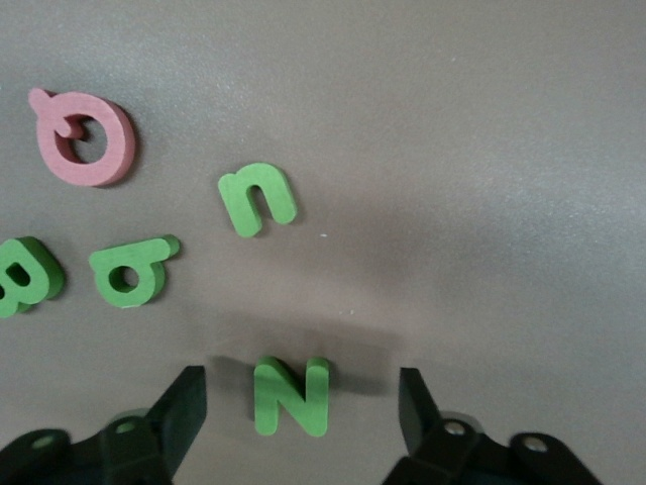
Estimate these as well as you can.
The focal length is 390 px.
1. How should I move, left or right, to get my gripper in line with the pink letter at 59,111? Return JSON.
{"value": "left"}
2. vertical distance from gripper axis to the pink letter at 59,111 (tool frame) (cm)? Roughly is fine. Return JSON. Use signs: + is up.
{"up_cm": 11}
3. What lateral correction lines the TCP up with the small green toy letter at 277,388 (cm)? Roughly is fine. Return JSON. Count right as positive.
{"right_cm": -1}
